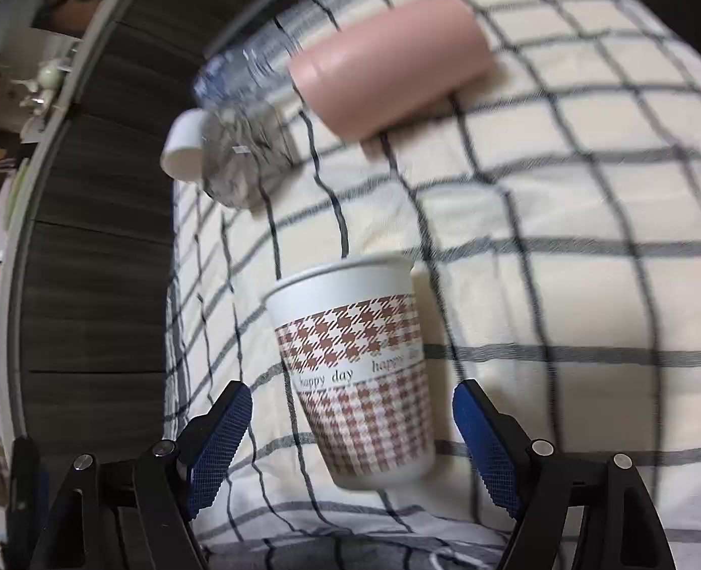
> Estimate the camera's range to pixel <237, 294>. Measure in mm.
250 millimeters
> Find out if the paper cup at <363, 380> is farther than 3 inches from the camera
Yes
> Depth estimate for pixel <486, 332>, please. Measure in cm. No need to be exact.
14 centimeters
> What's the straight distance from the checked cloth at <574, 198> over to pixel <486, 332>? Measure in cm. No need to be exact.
8 centimeters
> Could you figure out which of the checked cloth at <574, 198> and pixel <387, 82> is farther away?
Pixel <387, 82>
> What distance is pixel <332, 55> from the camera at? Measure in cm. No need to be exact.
13 centimeters
